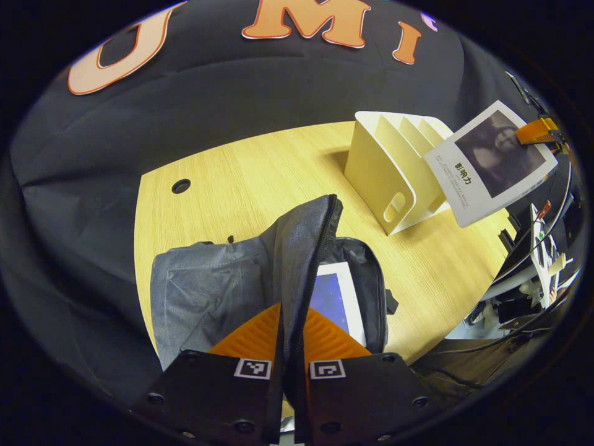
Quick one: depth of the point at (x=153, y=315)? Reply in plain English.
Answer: Somewhere near 250 millimeters.
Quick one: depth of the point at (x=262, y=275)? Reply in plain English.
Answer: Somewhere near 318 millimeters.
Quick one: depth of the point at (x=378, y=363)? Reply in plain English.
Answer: Somewhere near 59 millimeters.
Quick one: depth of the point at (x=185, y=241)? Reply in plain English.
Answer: Somewhere near 379 millimeters.
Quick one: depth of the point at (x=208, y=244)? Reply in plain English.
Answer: Somewhere near 369 millimeters.
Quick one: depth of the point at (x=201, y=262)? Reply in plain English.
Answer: Somewhere near 325 millimeters.
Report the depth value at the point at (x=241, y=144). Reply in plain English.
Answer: About 583 millimeters.
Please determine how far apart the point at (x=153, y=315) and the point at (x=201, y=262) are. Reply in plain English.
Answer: They're about 157 millimeters apart.
